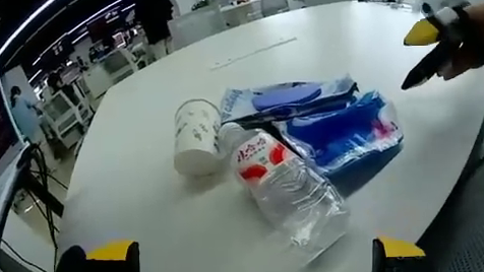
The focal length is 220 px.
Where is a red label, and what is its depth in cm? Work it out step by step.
Position in the image: (262, 156)
Edge pixels: (238, 171), (277, 142)
Apparent size = √((277 - 238)² + (171 - 142)²) = 49 px
Physical size ≈ 4.4 cm
Depth = focal length · physical size / apparent size = 220 · 4.4 / 49 = 19.8 cm
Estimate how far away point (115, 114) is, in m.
0.559
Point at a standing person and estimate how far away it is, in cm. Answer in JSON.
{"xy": [156, 8], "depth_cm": 199.2}
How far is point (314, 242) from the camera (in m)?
0.150
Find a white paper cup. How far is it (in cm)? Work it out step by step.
Position in the image: (196, 137)
Edge pixels: (175, 138), (219, 138)
Apparent size = 219 - 175 = 44 px
Physical size ≈ 5.2 cm
Depth = focal length · physical size / apparent size = 220 · 5.2 / 44 = 26.0 cm
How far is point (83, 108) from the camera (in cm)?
221.7
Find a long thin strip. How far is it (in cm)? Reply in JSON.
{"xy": [255, 52], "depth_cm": 58.6}
